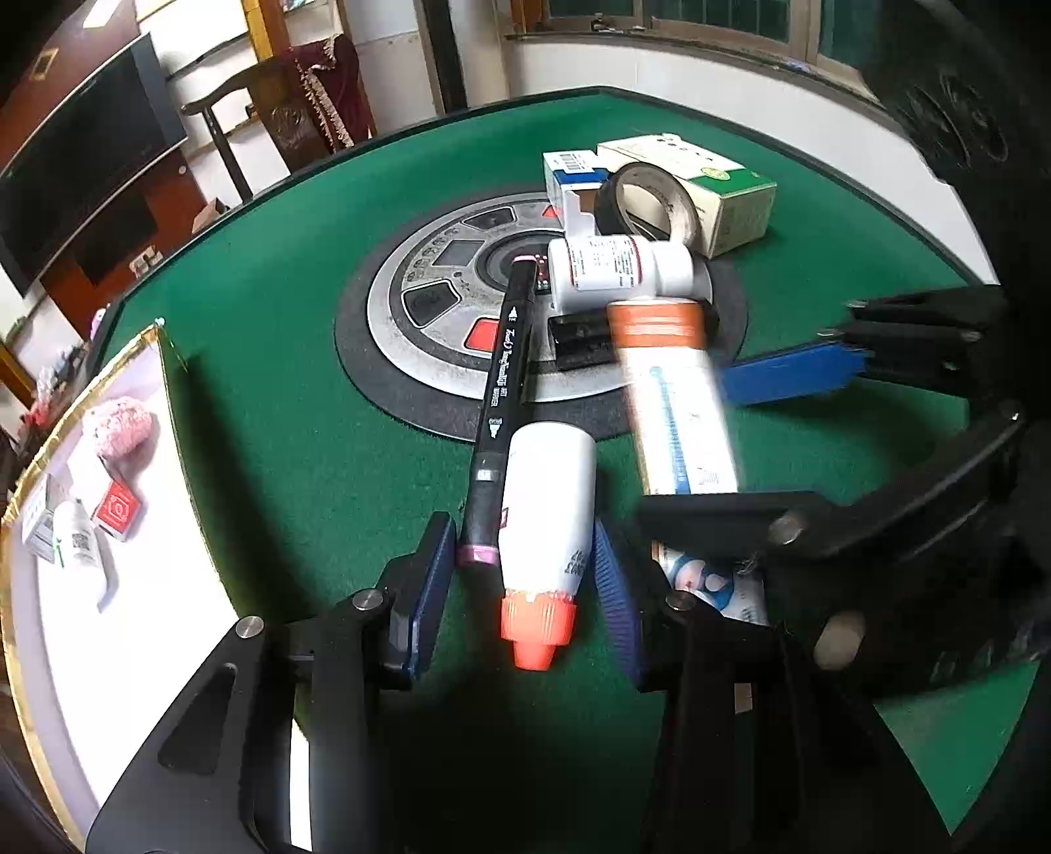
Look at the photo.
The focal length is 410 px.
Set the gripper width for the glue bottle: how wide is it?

1.0 inches

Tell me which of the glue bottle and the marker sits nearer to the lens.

the glue bottle

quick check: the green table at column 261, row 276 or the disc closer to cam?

the disc

